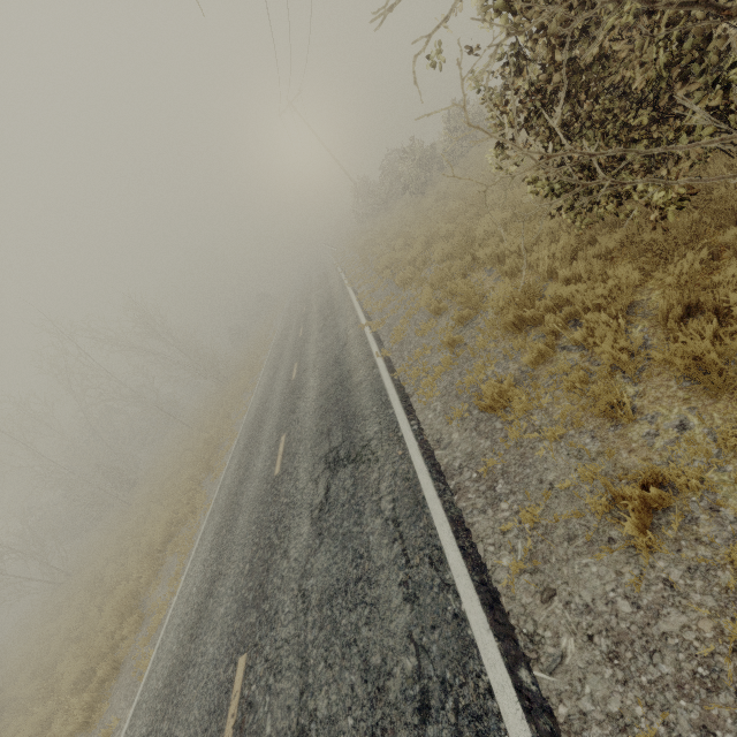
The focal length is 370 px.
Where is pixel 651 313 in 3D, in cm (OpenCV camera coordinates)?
(354, -68, 461)

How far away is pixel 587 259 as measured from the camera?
19.4ft

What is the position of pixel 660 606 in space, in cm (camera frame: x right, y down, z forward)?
(216, 176, 272)

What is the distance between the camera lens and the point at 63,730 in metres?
8.29

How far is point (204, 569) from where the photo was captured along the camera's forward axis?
28.2 feet

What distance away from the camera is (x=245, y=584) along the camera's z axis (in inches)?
262

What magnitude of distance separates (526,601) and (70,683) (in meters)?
13.3

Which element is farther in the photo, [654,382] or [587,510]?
[654,382]

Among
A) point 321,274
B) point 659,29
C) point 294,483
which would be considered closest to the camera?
point 659,29

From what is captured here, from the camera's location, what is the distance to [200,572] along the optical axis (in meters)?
8.62

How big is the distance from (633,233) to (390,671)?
263 inches

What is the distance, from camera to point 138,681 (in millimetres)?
7785

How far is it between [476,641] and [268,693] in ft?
9.63

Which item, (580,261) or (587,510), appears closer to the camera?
(587,510)

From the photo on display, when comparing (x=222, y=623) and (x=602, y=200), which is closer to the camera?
(x=602, y=200)

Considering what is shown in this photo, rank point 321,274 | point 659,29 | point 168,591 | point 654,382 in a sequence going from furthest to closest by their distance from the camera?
point 321,274
point 168,591
point 654,382
point 659,29

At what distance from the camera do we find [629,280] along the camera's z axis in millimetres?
4652

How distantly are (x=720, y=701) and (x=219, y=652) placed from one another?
20.6 feet

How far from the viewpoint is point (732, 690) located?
2238 millimetres

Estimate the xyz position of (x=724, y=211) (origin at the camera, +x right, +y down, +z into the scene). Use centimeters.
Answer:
(433, -191, 448)

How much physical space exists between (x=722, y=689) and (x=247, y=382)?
75.2 feet

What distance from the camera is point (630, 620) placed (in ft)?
9.15
